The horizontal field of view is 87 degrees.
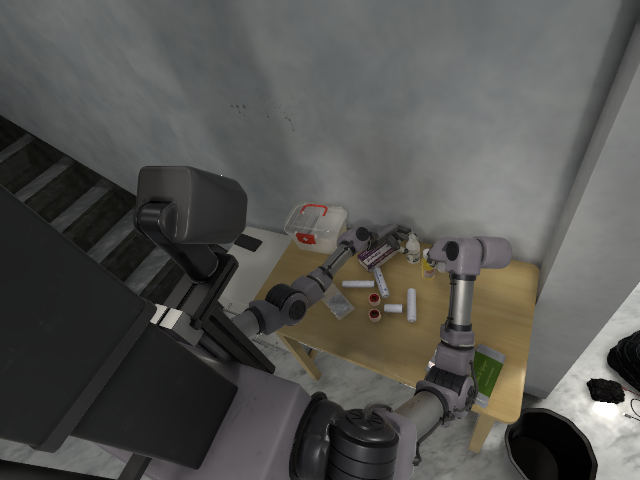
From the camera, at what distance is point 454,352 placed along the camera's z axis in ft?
2.387

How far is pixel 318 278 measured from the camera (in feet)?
3.022

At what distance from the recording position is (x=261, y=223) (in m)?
1.689

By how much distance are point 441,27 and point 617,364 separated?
159.5 cm

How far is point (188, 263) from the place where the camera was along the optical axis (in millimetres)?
425

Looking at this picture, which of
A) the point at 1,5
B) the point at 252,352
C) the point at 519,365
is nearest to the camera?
the point at 252,352

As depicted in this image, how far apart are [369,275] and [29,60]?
5.792ft

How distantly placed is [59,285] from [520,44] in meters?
0.821

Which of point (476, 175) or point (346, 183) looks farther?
point (346, 183)

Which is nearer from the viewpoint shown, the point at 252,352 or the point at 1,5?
the point at 252,352

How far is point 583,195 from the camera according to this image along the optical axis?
67.9cm

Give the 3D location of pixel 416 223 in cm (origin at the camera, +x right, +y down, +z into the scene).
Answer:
(33.8, -5.8, 117.6)

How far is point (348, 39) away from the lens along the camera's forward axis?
2.603 ft

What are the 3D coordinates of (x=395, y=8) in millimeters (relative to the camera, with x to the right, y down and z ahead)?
(158, -483, 701)

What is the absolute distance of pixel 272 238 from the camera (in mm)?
1667

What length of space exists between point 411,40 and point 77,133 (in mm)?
1905

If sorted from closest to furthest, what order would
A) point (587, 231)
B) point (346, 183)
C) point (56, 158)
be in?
1. point (587, 231)
2. point (346, 183)
3. point (56, 158)

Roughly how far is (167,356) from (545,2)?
813 millimetres

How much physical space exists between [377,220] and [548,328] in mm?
649

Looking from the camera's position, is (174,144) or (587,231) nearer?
(587,231)

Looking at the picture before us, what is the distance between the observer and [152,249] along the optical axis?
226.0cm

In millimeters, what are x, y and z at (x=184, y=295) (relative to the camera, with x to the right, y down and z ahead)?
(-181, 74, 447)

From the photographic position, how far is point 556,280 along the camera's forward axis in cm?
89.0
